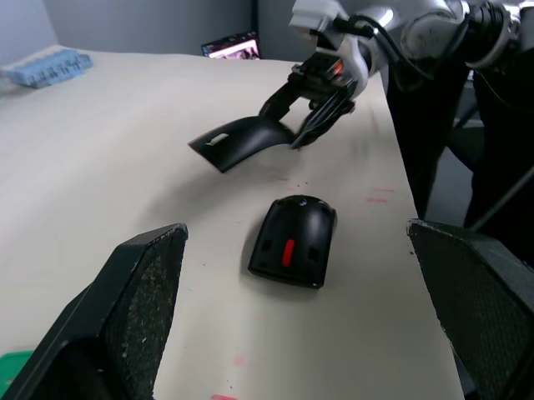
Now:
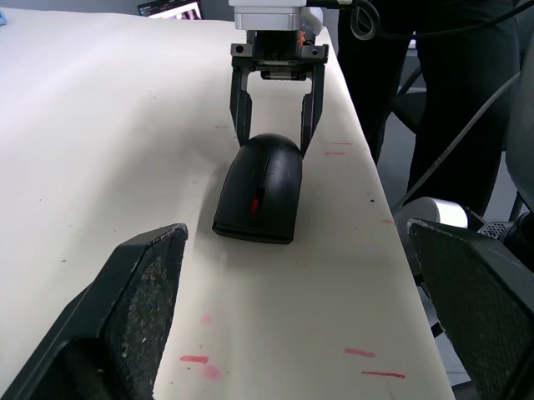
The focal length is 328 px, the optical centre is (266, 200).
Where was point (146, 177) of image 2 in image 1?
[195, 214]
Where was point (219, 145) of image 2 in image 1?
[263, 186]
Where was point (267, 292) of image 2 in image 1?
[297, 339]
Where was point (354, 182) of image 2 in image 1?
[393, 231]
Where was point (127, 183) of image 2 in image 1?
[178, 219]
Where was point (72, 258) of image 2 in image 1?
hidden
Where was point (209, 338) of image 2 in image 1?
[239, 379]
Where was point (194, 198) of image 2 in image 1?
[237, 238]
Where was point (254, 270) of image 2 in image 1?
[287, 315]
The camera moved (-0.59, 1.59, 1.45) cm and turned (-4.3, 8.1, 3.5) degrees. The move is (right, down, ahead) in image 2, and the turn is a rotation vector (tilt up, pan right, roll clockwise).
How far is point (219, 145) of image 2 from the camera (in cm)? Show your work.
Match in image 1: (263, 186)
Lens distortion: small
With the camera's turn undone = (263, 186) rotated by (4.3, -8.1, -3.5) degrees = (214, 163)
Shift in y = 163 - 145 = 18 px
Pixels from centre = 163 - 200 = -37 px
Depth = (focal length · move down - pixels from centre · move ahead) / shift = (328 · 1.59 - (-37) · 1.45) / 18 = (521.52 - (-53.65)) / 18 = 575.17 / 18 = 32.0 cm
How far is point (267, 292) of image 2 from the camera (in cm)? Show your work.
Match in image 1: (297, 339)
Lens distortion: small
With the camera's turn undone = (297, 339) rotated by (4.3, -8.1, -3.5) degrees = (258, 310)
Shift in y = 310 - 292 = 18 px
Pixels from centre = 310 - 200 = 110 px
Depth = (focal length · move down - pixels from centre · move ahead) / shift = (328 · 1.59 - 110 · 1.45) / 18 = (521.52 - 159.5) / 18 = 362.02 / 18 = 20.1 cm
